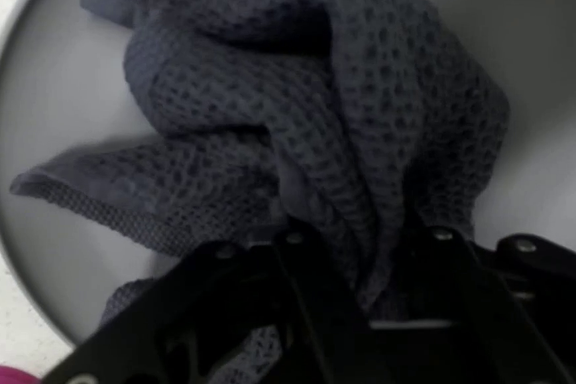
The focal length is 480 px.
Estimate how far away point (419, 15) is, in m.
0.129
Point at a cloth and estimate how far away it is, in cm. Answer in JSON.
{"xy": [323, 107], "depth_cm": 12.8}
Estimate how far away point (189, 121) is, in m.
0.146
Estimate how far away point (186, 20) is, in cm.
14.3
